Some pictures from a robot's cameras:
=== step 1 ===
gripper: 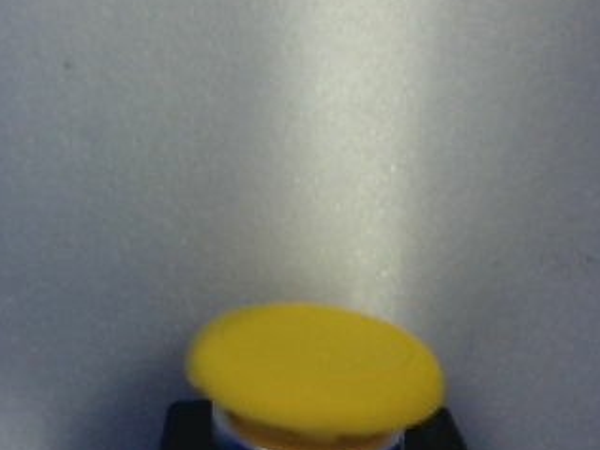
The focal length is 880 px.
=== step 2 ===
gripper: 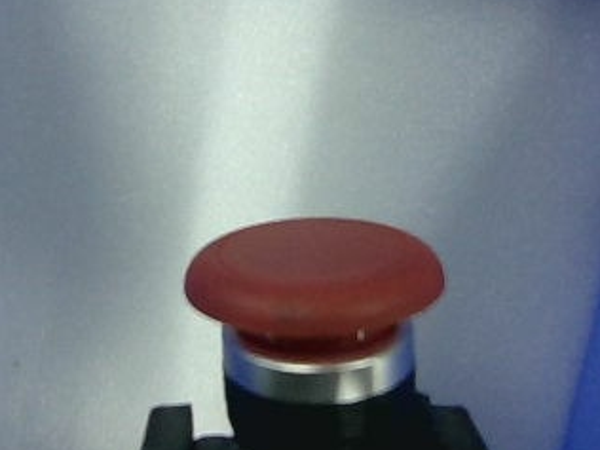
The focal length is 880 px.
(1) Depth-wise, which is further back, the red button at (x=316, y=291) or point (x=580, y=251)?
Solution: point (x=580, y=251)
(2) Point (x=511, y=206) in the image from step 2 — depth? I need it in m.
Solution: 0.221
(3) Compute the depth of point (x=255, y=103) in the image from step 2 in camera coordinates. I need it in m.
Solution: 0.211
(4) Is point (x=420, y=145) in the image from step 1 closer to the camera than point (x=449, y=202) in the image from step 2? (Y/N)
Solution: Y
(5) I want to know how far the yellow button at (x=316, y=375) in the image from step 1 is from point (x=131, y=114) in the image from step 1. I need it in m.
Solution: 0.053
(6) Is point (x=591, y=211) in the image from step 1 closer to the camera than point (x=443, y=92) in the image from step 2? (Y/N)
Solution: Y
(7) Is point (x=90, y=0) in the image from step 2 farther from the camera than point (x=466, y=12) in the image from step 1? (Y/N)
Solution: Y
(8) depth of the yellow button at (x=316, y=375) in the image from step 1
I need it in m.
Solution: 0.144
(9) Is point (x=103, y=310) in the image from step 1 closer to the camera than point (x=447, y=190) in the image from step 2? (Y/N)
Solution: Y
